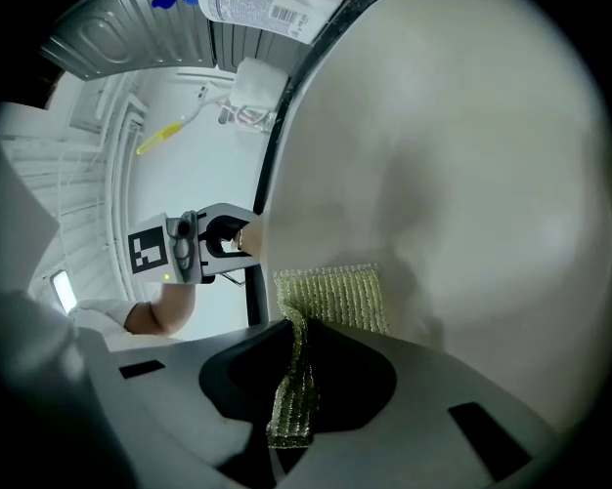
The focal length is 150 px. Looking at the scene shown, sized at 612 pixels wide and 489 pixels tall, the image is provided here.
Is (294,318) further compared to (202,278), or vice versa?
(202,278)

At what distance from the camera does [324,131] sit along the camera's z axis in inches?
4.56

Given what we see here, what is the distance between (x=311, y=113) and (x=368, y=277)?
0.155 meters

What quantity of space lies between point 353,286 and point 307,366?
74 millimetres

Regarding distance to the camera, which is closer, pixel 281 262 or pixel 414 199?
pixel 414 199

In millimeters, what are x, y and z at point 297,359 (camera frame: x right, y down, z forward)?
(-6, 88, 96)

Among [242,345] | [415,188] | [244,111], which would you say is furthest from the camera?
[244,111]

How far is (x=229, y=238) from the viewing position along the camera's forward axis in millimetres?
238

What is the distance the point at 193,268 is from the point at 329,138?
0.220m

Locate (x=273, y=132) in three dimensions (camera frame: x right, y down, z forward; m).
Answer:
(-0.053, -0.183, 0.204)

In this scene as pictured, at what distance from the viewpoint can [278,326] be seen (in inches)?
3.59

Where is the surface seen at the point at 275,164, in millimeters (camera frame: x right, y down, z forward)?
(-50, -131, 223)

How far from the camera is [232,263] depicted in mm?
181

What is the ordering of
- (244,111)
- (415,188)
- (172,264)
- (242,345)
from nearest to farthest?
1. (242,345)
2. (415,188)
3. (172,264)
4. (244,111)

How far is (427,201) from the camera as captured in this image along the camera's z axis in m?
0.090

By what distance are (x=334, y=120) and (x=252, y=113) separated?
22.4 cm

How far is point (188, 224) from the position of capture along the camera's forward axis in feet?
0.542

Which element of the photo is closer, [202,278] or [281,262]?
[281,262]

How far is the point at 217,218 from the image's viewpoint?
191mm

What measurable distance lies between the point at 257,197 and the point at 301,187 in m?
0.127

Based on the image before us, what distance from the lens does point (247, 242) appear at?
17.7 cm

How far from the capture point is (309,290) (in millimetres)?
113

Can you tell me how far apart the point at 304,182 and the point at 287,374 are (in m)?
0.164
